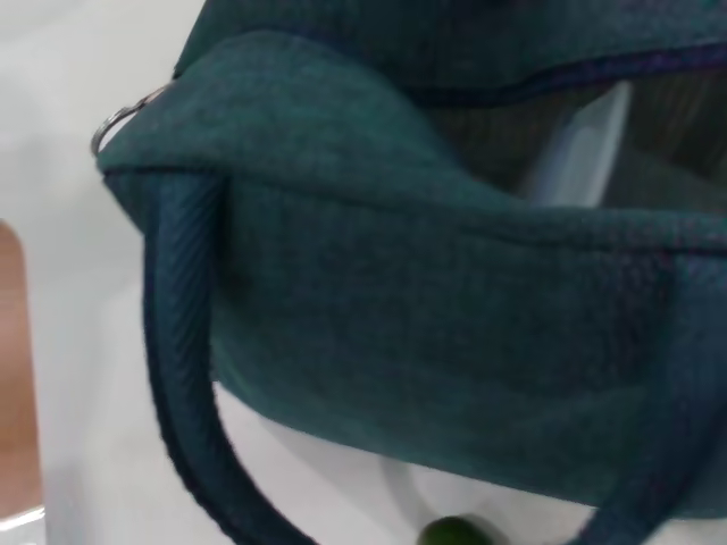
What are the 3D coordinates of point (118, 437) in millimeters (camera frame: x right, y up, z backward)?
(-132, -85, -363)

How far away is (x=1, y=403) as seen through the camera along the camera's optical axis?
15.40 inches

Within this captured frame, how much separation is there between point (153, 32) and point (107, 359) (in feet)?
0.788

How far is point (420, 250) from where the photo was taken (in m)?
0.158

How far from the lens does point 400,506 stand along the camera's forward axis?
31.1 cm

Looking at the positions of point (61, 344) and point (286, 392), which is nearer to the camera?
point (286, 392)

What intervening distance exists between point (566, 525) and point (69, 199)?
0.343 meters

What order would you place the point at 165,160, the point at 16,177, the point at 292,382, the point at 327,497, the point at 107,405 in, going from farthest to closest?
1. the point at 16,177
2. the point at 107,405
3. the point at 327,497
4. the point at 292,382
5. the point at 165,160

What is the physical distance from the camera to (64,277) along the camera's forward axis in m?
0.413

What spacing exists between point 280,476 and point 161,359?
6.82 inches

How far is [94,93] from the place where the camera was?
0.472m

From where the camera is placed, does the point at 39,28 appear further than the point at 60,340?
Yes

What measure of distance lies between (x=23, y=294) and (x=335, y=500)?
240 mm

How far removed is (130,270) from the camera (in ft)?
1.343

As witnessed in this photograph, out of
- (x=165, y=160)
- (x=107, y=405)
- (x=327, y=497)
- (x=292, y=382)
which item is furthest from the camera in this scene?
(x=107, y=405)

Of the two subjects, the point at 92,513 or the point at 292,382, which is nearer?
the point at 292,382

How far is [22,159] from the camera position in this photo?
45.2cm

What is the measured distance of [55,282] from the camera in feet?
1.353

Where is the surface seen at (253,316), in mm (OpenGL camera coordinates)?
(-33, -11, -191)

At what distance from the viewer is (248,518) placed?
0.183 m

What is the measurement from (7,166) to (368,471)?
31.4cm

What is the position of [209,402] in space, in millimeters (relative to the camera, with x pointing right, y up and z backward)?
(-41, -32, -175)
